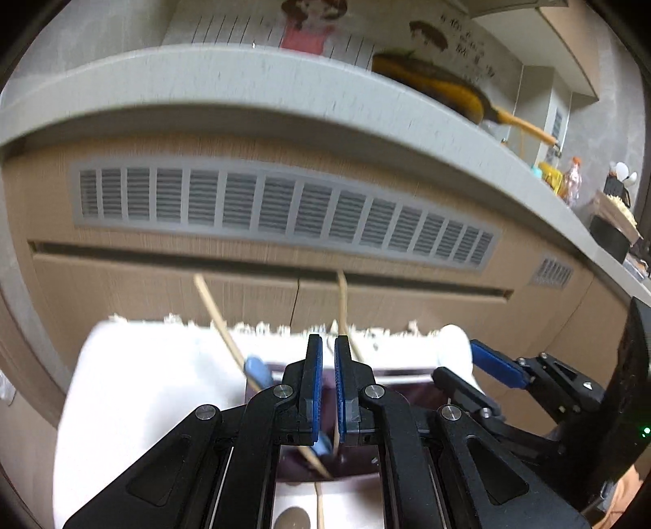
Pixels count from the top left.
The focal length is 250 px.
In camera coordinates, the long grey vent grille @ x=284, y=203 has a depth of 23.8 centimetres.
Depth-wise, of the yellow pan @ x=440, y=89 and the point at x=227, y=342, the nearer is the point at x=227, y=342.
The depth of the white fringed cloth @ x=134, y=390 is 19.7 centimetres.
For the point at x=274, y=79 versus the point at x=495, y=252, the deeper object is the point at x=495, y=252.
